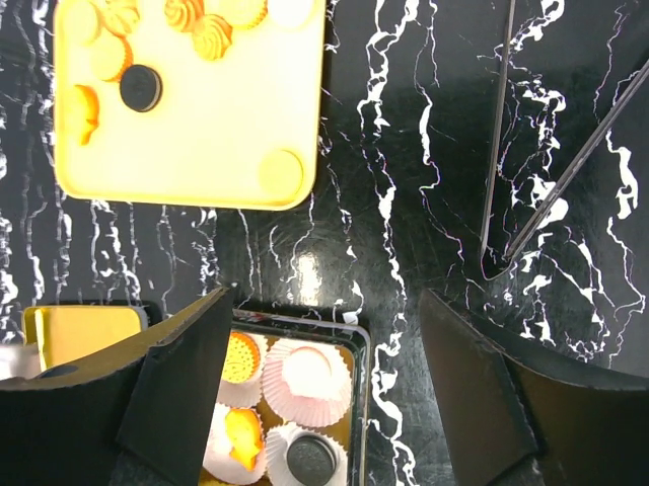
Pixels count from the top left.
The range from the camera to the box at (357,405) is 31.7 centimetres.
Depth-wise, of the spot at pixel (140,307) and the spot at pixel (485,226), the nearer is the spot at pixel (485,226).
Measured from the camera, the closer of the spot at pixel (224,338) and the tray at (203,152) is the spot at pixel (224,338).
The range from the camera to the spot at pixel (189,190) is 39.9 centimetres.
Along the camera's viewing axis, the spot at pixel (220,361) is 13.5 centimetres out.
In this image, the depth of the spot at pixel (48,114) is roughly 45.4 centimetres.
In camera coordinates, the spot at pixel (63,276) has a depth of 46.4 centimetres.
The 3D distance between the spot at pixel (140,307) and the box at (357,405) comes to 26.3 centimetres.
